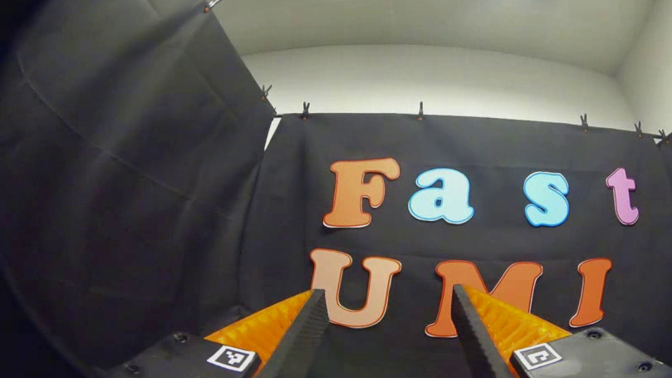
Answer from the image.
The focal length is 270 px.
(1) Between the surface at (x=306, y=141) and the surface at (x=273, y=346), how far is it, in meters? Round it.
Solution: 1.27 meters
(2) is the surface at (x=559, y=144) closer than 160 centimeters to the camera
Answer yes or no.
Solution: Yes
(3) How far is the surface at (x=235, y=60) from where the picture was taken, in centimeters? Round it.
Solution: 110 centimeters
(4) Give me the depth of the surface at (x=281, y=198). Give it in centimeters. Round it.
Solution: 115 centimeters
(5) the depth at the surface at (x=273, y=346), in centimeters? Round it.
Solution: 9 centimeters
